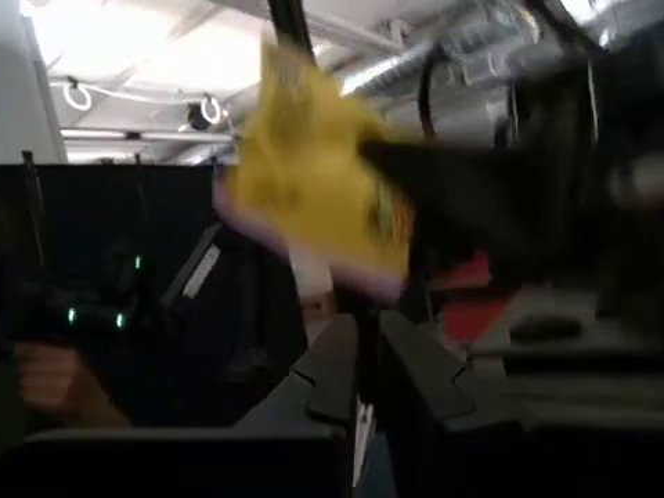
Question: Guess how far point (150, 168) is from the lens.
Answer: Approximately 2293 mm.

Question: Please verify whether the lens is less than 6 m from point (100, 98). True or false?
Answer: true

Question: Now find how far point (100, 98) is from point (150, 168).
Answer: About 2434 mm apart.

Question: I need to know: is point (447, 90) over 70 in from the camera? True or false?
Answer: true

